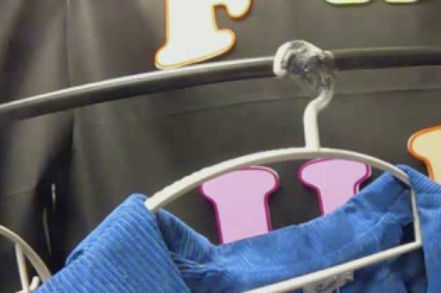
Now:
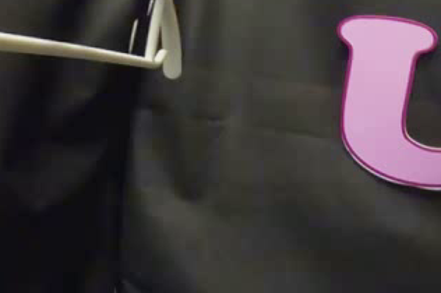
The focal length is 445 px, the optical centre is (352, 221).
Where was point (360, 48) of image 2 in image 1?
[221, 200]
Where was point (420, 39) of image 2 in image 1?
[265, 182]
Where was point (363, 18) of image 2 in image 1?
[216, 174]
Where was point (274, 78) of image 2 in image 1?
hidden
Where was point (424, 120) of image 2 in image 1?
hidden
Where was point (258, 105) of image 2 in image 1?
hidden
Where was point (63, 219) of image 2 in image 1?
out of view
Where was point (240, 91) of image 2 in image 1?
hidden
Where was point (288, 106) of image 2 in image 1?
hidden
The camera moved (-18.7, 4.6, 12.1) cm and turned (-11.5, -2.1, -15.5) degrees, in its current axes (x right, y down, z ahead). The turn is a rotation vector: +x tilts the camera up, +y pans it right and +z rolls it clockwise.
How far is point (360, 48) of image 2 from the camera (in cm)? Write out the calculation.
Same point in image 1: (221, 200)
Lens distortion: too large to triangulate
Depth ~ 65.0 cm
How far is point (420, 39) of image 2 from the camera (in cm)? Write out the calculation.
Same point in image 1: (265, 182)
Lens distortion: too large to triangulate
Depth ~ 64.0 cm
